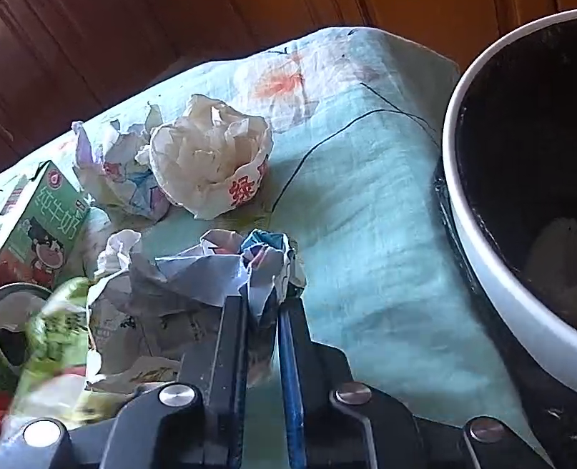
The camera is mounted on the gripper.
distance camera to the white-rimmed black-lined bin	10.4 cm
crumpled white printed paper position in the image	176,298
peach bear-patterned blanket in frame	no
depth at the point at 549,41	17.5 cm
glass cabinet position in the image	not found
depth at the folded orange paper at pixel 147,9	folded orange paper not visible
